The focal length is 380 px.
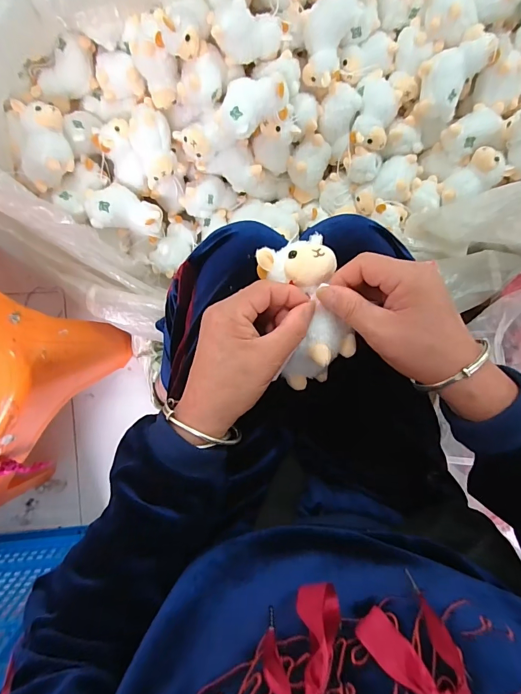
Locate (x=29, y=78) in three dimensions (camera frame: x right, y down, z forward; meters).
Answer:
(-0.374, -0.435, 0.612)

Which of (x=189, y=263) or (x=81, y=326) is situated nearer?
(x=189, y=263)

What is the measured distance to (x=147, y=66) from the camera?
1.906 feet

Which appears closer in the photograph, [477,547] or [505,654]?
[505,654]

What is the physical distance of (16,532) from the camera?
0.790m

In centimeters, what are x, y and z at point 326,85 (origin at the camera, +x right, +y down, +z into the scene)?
(10.5, -41.9, 60.4)

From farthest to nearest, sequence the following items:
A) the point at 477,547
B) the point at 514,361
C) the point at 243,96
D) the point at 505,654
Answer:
the point at 243,96 > the point at 514,361 > the point at 477,547 > the point at 505,654

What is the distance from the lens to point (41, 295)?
787mm

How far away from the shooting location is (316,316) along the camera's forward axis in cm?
31.1

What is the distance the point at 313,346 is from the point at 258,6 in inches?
25.48

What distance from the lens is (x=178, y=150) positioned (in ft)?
2.182

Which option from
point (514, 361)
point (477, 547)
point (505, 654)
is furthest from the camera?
point (514, 361)

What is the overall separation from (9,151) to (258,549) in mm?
680

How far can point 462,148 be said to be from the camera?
0.614 m

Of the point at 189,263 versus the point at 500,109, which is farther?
the point at 500,109

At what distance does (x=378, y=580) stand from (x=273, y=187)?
66.2cm

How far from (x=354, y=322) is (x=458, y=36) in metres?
0.590

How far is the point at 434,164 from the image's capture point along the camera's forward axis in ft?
2.195

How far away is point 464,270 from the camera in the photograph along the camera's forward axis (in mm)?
583

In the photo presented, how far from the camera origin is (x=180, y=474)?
28.0 centimetres

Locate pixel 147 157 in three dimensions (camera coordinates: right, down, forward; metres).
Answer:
(-0.190, -0.319, 0.636)

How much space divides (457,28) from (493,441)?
0.638 metres

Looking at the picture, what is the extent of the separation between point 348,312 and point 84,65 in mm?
645
